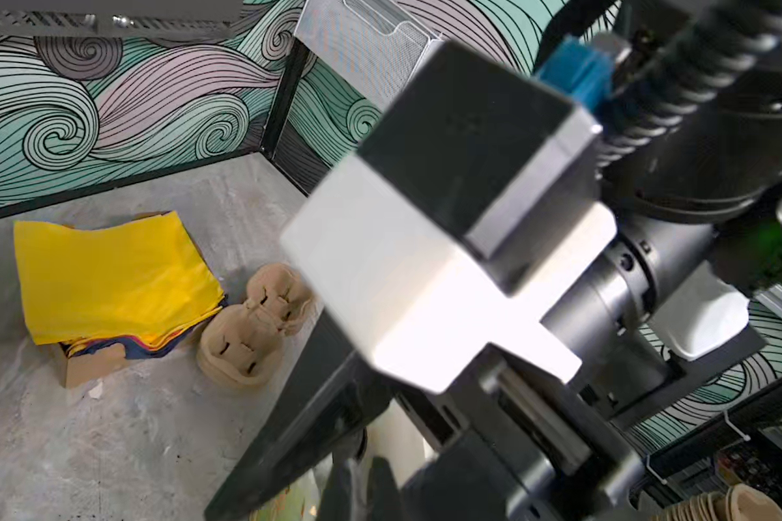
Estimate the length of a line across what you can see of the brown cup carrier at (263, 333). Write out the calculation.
Physical span ≈ 9.8 cm
Edges: (229, 306), (283, 349)
Span in the image = sqrt((283 - 229)^2 + (349 - 306)^2) = 69 px
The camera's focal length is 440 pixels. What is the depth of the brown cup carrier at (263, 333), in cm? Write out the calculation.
Distance from the camera = focal length * physical span / span in the image = 440 * 9.8 / 69 = 62.5 cm
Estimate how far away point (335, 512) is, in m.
0.074
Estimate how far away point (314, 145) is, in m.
1.063
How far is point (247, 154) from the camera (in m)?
1.071
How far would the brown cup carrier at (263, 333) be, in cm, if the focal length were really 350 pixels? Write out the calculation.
Distance from the camera = focal length * physical span / span in the image = 350 * 9.8 / 69 = 49.7 cm
